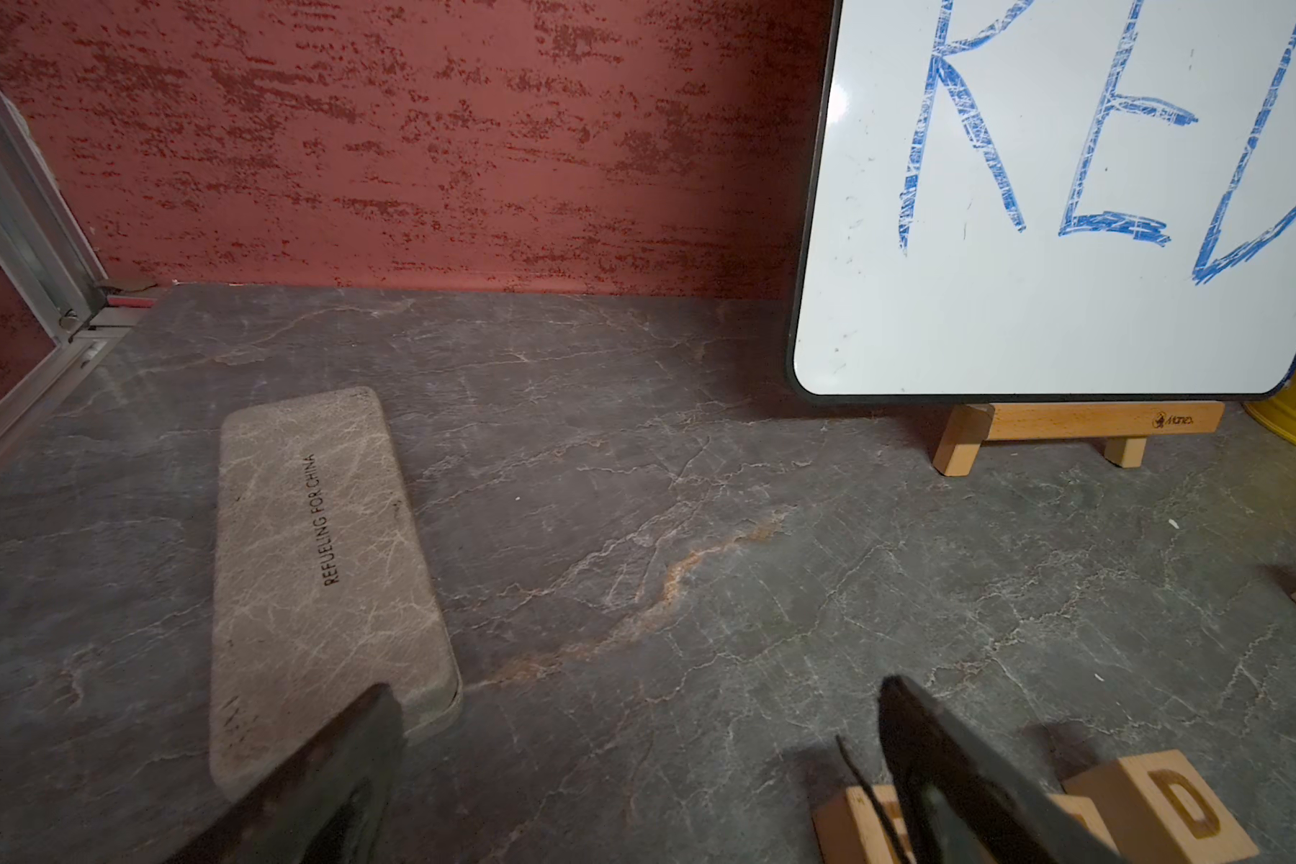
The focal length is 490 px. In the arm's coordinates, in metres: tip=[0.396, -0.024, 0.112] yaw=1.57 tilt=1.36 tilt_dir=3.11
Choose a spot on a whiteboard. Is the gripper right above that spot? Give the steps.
Whiteboard: at (1073, 196)
Going straight down, the gripper lands at: (597, 848)
Error right in the picture ≈ 0.241 m
Error up in the picture ≈ 0.245 m
Picture right, in the arm's axes = (cos(yaw), sin(yaw)) = (cos(1.57), sin(1.57)) = (0.001, 1.000)
Picture up, in the arm's axes = (-sin(yaw), cos(yaw)) = (-1.000, 0.001)
Move = error right · picture right + error up · picture up = 0.241 · (0.001, 1.000) + 0.245 · (-1.000, 0.001) = (-0.245, 0.241) m
Goal = tip + move = (0.396, -0.024) + (-0.245, 0.241) = (0.151, 0.217) m
Distance to move = √((-0.245)² + 0.241²) = 0.344 m
Lined up (within 0.02 m)? 0.344 ≥ 0.02, so no
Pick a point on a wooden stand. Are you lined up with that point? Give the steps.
Wooden stand: at (1011, 421)
Going straight down, the gripper lands at: (597, 848)
Error right in the picture ≈ 0.225 m
Error up in the picture ≈ 0.177 m
Picture right, in the arm's axes = (cos(yaw), sin(yaw)) = (cos(1.57), sin(1.57)) = (0.001, 1.000)
Picture up, in the arm's axes = (-sin(yaw), cos(yaw)) = (-1.000, 0.001)
Move = error right · picture right + error up · picture up = 0.225 · (0.001, 1.000) + 0.177 · (-1.000, 0.001) = (-0.177, 0.225) m
Goal = tip + move = (0.396, -0.024) + (-0.177, 0.225) = (0.219, 0.201) m
Distance to move = √((-0.177)² + 0.225²) = 0.286 m
Lined up (within 0.02 m)? 0.286 ≥ 0.02, so no
